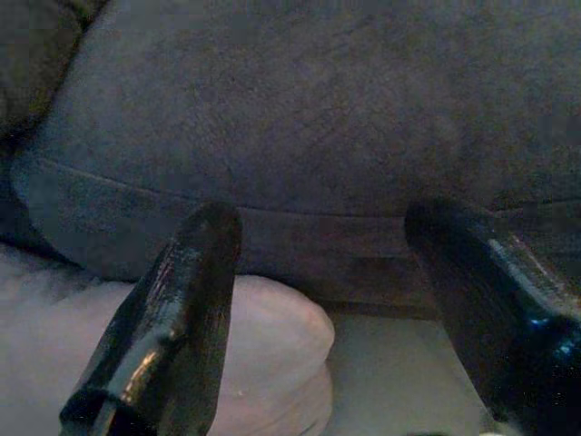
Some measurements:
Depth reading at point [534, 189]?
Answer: Approx. 22.8 cm
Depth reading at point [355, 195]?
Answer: Approx. 23.8 cm
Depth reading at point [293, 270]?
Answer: Approx. 28.2 cm
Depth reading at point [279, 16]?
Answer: Approx. 26.6 cm
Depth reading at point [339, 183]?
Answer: Approx. 23.7 cm
